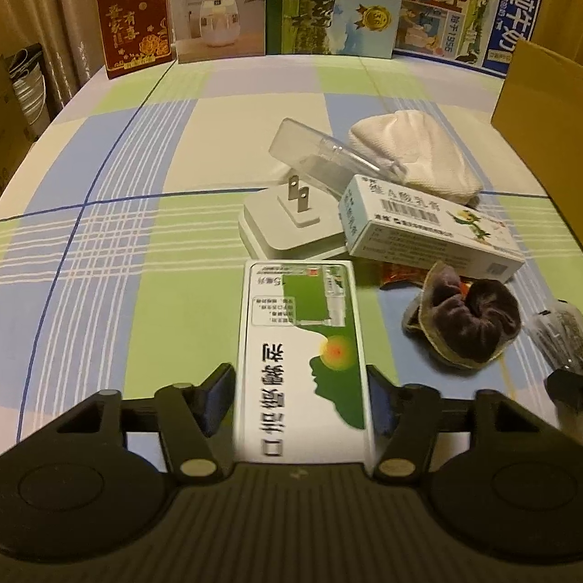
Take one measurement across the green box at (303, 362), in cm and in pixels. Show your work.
Physical size: about 5.3 cm
Endpoints: (237, 362), (364, 362)
Size in the image = 364 - 237 = 127 px
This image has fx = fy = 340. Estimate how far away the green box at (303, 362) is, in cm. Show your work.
Depth = focal length * physical size / size in the image = 340 * 5.3 / 127 = 14.2 cm
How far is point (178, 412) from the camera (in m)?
0.083
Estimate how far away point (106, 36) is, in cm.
33.1
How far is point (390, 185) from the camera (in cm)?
18.3
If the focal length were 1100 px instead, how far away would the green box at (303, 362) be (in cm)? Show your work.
Depth = focal length * physical size / size in the image = 1100 * 5.3 / 127 = 45.9 cm
